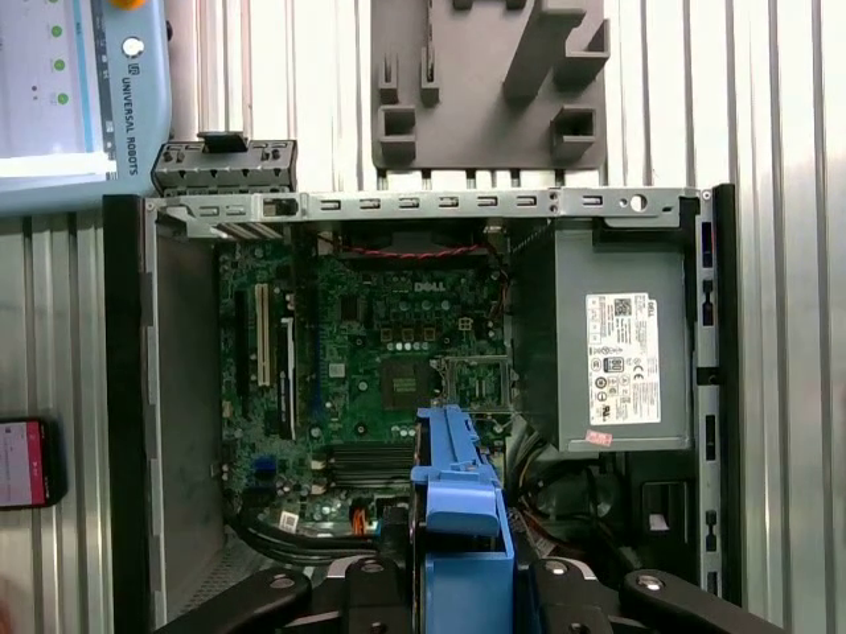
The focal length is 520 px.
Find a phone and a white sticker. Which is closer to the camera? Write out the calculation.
Phone: pixel (33, 482), depth ≈ 44.9 cm
White sticker: pixel (624, 366), depth ≈ 31.0 cm
Compare the depths: 31.0 < 44.9
Answer: white sticker
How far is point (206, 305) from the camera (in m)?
0.426
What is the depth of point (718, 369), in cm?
30.1
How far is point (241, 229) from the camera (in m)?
0.380
